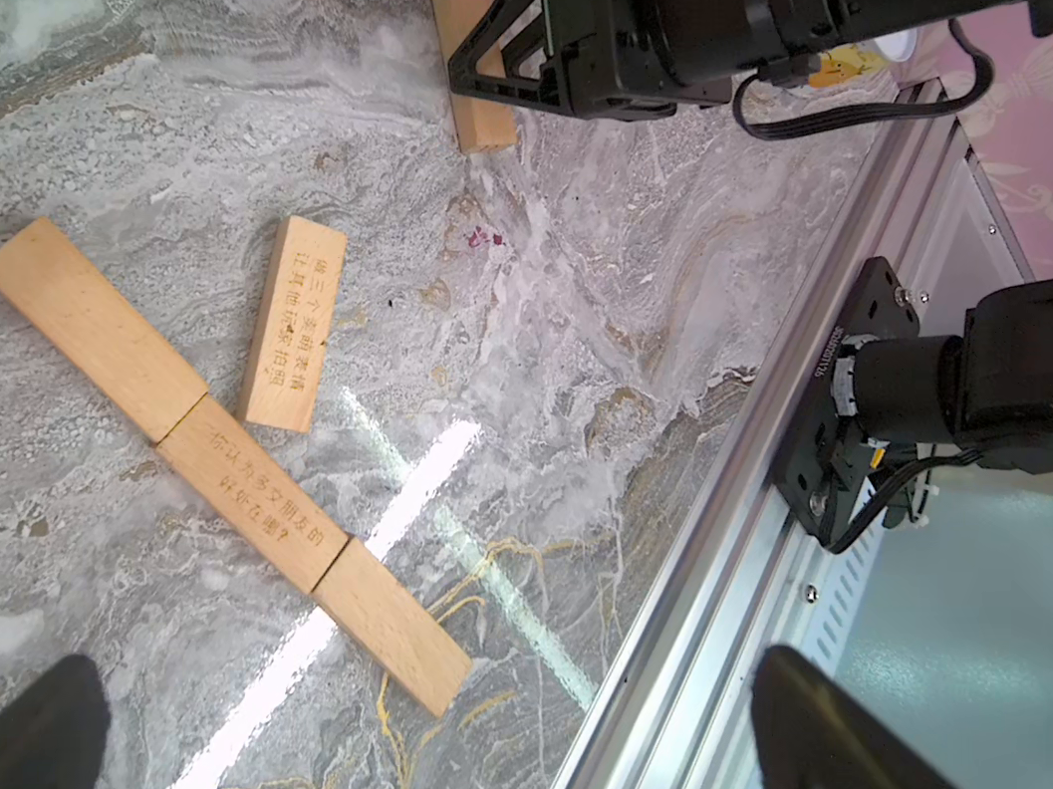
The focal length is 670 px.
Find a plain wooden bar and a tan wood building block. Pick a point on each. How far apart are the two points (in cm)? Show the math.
Plain wooden bar: pixel (361, 596), depth ≈ 25.3 cm
Tan wood building block: pixel (308, 255), depth ≈ 25.8 cm
Offset across the image ≈ 12.3 cm
Depth offset = 25.8 − 25.3 = 0.5 cm
Straight-line distance = √(offset across the image² + depth offset²) = √(12.3² + 0.5²) = 12.3 cm
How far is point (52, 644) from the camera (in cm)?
21.4
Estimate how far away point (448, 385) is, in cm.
30.0
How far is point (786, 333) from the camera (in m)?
0.435
